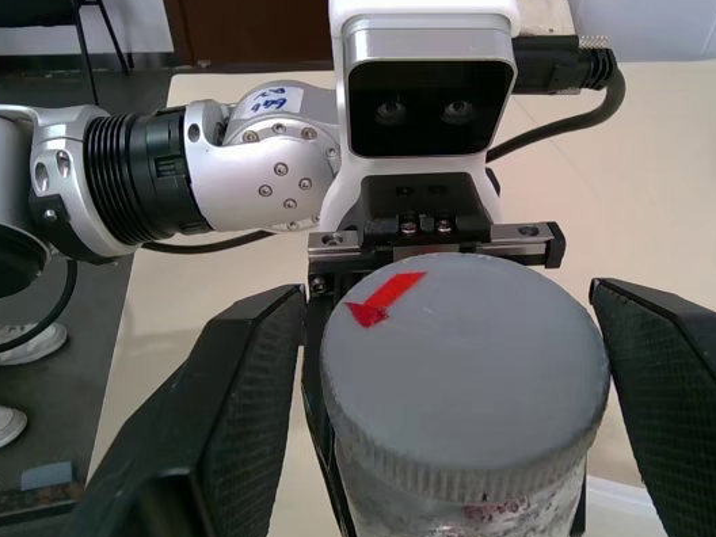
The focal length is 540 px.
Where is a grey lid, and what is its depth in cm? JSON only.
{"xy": [467, 398], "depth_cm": 8.1}
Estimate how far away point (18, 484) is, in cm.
98.2
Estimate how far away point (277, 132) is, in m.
0.221
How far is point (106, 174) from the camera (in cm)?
21.7
